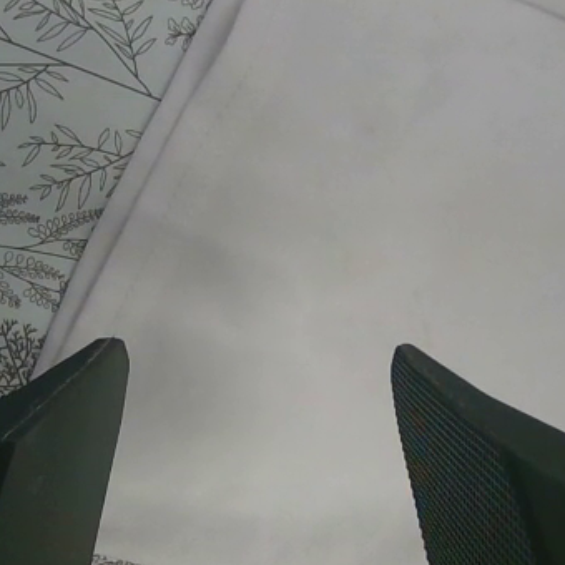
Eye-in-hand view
| end effector to the white cloth at (407, 157) axial | 83 millimeters. |
| required lateral move for the white cloth at (407, 157) | Right. |
